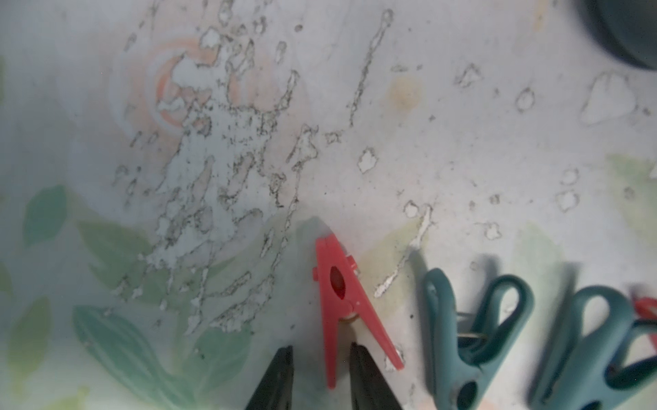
**Question:** Checking: how far is the red clothespin seen at 337,294 from the spot at pixel 386,287? Roughly is fine. Answer in a sentence.
**Answer:** That's roughly 21 mm.

**Question:** What's the depth of the spot at pixel 358,120 in this frame? Roughly is fine. Tell me briefly.
**Answer:** About 88 mm.

**Question:** Need depth of the red clothespin seen at 337,294 from the camera. Roughly is fine. Tell me briefly.
**Answer:** 88 mm or so.

**Question:** Compute the depth of the spot at pixel 386,287 in camera coordinates. Roughly is fine. Tell me briefly.
**Answer:** 94 mm or so.

**Question:** What's the camera depth reading for the spot at pixel 403,321? Roughly is fine. Answer in a sentence.
**Answer:** The depth is 94 mm.

